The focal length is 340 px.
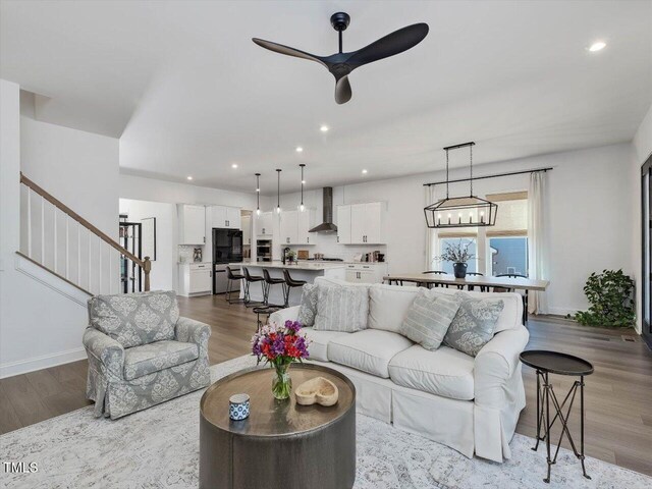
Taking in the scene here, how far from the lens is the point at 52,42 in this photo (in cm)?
273

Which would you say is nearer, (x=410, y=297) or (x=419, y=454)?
(x=419, y=454)

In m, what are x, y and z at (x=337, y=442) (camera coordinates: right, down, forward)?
(0.06, 0.98, 1.66)

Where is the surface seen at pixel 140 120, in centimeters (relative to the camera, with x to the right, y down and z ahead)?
(-244, -162, 439)

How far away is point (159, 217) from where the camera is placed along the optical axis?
8.96 meters

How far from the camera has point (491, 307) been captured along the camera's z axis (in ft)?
8.48

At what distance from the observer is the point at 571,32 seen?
2.58 meters

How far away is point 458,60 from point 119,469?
3.99 metres

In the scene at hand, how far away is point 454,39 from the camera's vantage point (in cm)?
267

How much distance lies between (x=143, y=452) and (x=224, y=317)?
13.3 ft

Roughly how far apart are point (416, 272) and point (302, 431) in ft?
21.9

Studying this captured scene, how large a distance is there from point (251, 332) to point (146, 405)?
2.39m

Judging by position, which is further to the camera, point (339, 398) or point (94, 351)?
point (94, 351)

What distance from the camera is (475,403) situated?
216 cm

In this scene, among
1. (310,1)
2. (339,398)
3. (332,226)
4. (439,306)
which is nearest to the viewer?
(339,398)

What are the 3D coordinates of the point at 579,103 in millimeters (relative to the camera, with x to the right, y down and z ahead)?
(2971, -1656, 3934)

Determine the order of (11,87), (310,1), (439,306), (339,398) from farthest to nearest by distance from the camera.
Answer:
(11,87)
(439,306)
(310,1)
(339,398)

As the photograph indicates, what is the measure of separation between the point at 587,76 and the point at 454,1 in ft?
6.50

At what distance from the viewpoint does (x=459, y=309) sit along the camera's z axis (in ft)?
8.95

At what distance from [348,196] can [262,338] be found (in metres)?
7.53

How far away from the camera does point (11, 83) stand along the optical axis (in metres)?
3.41

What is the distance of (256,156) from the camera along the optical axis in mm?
6156

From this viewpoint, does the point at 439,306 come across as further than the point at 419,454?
Yes
